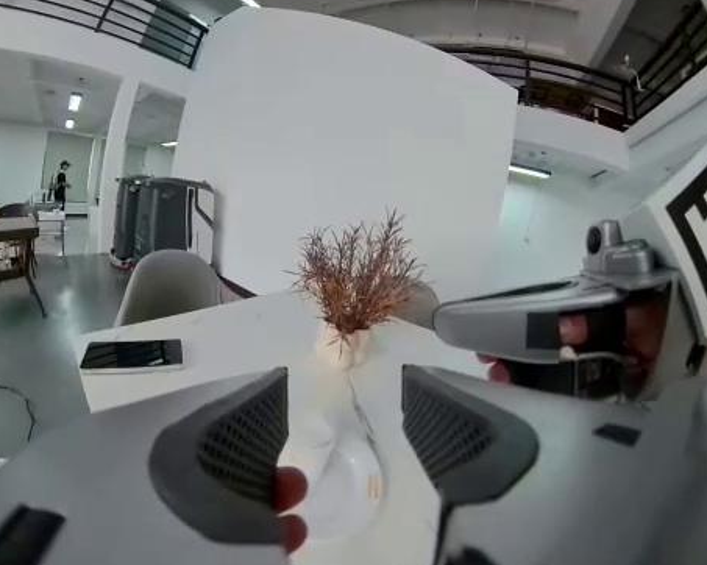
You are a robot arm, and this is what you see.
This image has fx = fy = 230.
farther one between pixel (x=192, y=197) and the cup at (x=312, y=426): Pixel (x=192, y=197).
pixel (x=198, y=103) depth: 87.2 in.
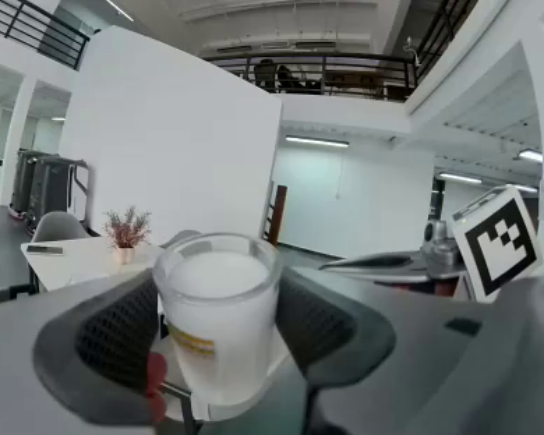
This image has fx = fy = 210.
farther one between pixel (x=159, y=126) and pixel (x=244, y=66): Pixel (x=244, y=66).
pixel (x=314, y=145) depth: 172.6 in.
